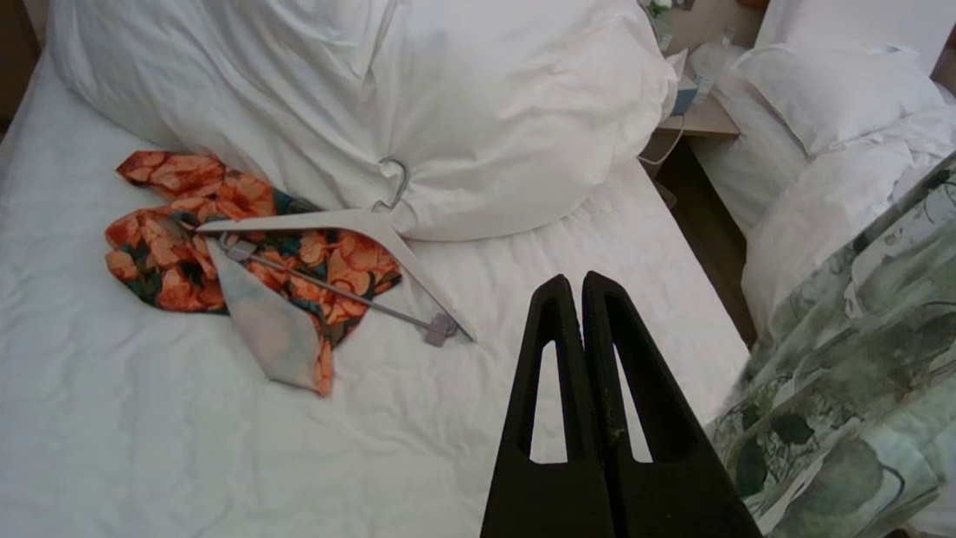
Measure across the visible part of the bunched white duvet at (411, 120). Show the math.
Real size ~ 97.9 cm
Endpoints: (110, 120), (657, 120)
Size in pixels = 657 - 110 = 547 px
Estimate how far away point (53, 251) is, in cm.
78.2
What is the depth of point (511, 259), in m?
1.014
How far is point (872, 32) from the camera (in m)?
1.790
